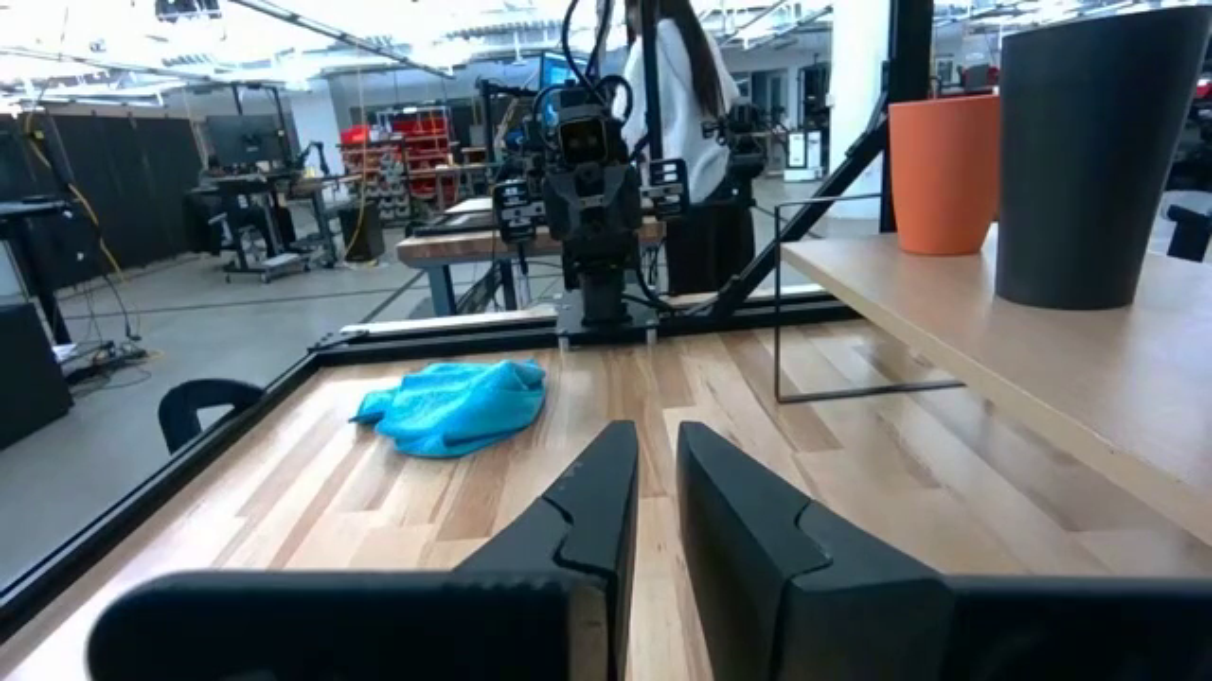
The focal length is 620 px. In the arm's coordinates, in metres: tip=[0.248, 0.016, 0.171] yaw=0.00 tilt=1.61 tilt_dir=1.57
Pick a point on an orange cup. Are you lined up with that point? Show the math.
Orange cup: pixel (944, 171)
Spot straight below the gripper: below the image
Gap right in the image ≈ 0.211 m
Gap up in the image ≈ 0.319 m
Image right, in the arm's axes = (cos(yaw), sin(yaw)) = (cos(0.00), sin(0.00)) = (1.000, 0.000)
Image up, in the arm's axes = (-sin(yaw), cos(yaw)) = (0.000, 1.000)
Move = gap right * image right + gap up * image up = 0.211 * (1.000, 0.000) + 0.319 * (0.000, 1.000) = (0.211, 0.319) m
New position = tip + move = (0.248, 0.016) + (0.211, 0.319) = (0.459, 0.335) m
Length of the move = sqrt(0.211^2 + 0.319^2) = 0.382 m
Lined up (within 0.02 m)? 0.382 >= 0.02, so no
